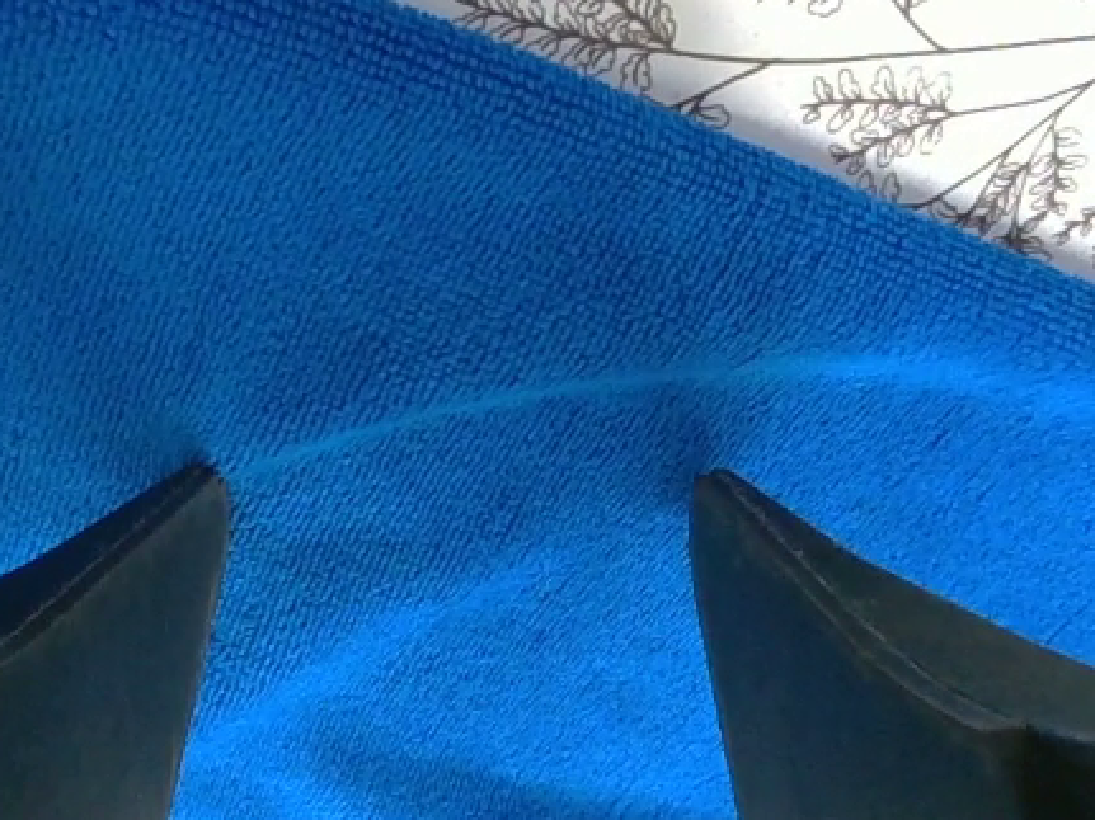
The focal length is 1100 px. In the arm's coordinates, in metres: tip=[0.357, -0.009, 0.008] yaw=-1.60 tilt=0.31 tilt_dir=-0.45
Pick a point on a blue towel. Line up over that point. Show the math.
Blue towel: pixel (212, 219)
Going straight down, the gripper lands at: (454, 481)
Gap right in the image: about -0.027 m
Gap up in the image: about 0.042 m
Image right, in the arm's axes = (cos(yaw), sin(yaw)) = (cos(-1.60), sin(-1.60)) = (-0.029, -1.000)
Image up, in the arm's axes = (-sin(yaw), cos(yaw)) = (1.000, -0.029)
Move = gap right * image right + gap up * image up = -0.027 * (-0.029, -1.000) + 0.042 * (1.000, -0.029) = (0.043, 0.026) m
New position = tip + move = (0.357, -0.009) + (0.043, 0.026) = (0.400, 0.017) m
Distance to move = sqrt(0.043^2 + 0.026^2) = 0.050 m
Lined up before moving (within 0.02 m)? 0.050 >= 0.02, so no
